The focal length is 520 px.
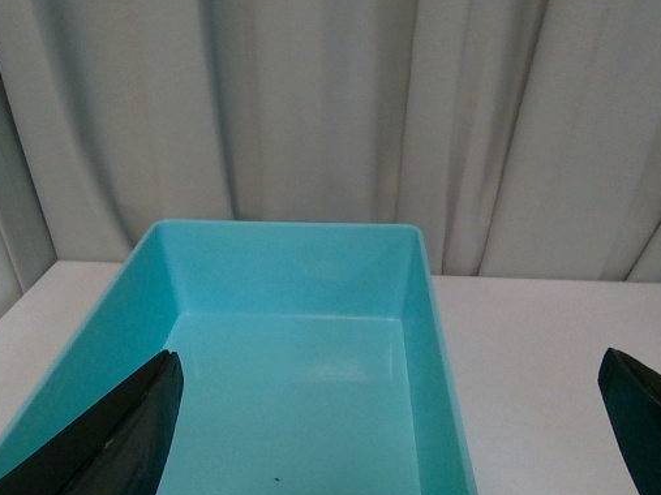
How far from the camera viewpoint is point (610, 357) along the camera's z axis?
99 mm

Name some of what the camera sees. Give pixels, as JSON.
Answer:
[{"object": "turquoise bin", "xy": [312, 267]}]

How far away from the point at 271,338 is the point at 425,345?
0.170 meters

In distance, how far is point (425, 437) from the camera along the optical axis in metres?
0.346

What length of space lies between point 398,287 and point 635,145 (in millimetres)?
256

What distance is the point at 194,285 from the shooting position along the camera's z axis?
1.645ft

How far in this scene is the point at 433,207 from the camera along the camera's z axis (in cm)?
52.7

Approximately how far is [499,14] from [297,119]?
7.65 inches

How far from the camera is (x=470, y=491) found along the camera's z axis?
0.765 ft

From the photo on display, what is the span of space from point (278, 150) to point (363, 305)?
171 millimetres

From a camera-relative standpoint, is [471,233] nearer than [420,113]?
No

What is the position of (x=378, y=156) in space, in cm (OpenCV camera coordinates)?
(4.7, -8.8, 50.8)

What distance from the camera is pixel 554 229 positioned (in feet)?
1.772

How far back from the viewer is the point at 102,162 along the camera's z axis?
540mm

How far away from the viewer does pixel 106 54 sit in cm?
47.7

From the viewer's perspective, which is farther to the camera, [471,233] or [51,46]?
[471,233]

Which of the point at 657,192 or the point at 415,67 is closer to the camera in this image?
the point at 415,67

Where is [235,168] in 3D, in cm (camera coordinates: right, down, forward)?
(-9.7, -8.1, 53.3)
